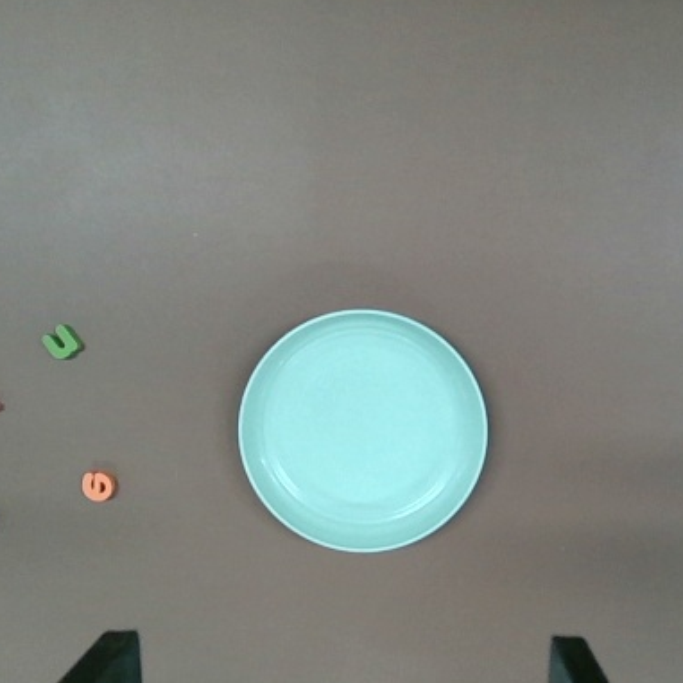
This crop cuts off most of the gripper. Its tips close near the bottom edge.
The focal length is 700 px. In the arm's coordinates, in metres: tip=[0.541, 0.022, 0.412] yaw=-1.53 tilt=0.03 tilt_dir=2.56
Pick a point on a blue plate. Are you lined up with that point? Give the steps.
Blue plate: at (363, 427)
Going straight down, the gripper lands at: (389, 399)
Offset right in the image ≈ -0.022 m
Offset up in the image ≈ -0.023 m
Image right, in the arm's axes = (cos(yaw), sin(yaw)) = (cos(-1.53), sin(-1.53)) = (0.041, -0.999)
Image up, in the arm's axes = (-sin(yaw), cos(yaw)) = (0.999, 0.041)
Move = offset right × image right + offset up × image up = -0.022 × (0.041, -0.999) + (-0.023) × (0.999, 0.041) = (-0.024, 0.021) m
Target = tip + move = (0.541, 0.022) + (-0.024, 0.021) = (0.517, 0.043) m
Distance to move = √((-0.024)² + 0.021²) = 0.032 m
Lined up (within 0.02 m)? 0.032 ≥ 0.02, so no
